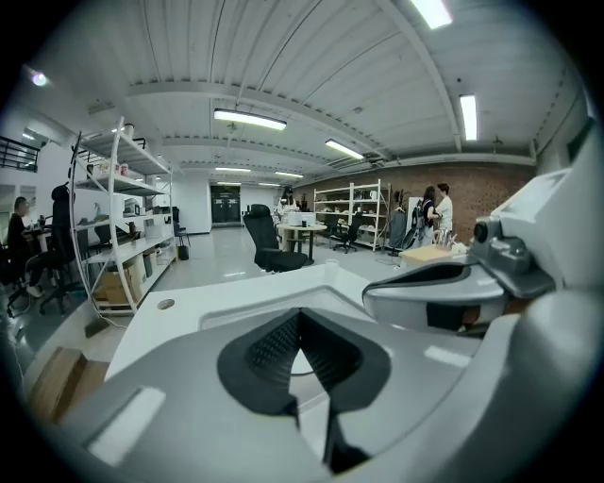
In this image, the surface at 203,194 is behind the surface at 348,287 by roughly 3.93 meters.
When the surface at 420,174 and the surface at 240,159 are compared by camera distance, the farther is the surface at 240,159.
In this image, the depth of the surface at 247,138 is roughly 2.68 meters.
Of the surface at 198,213 and the surface at 411,126, the one with the larger depth is the surface at 198,213.
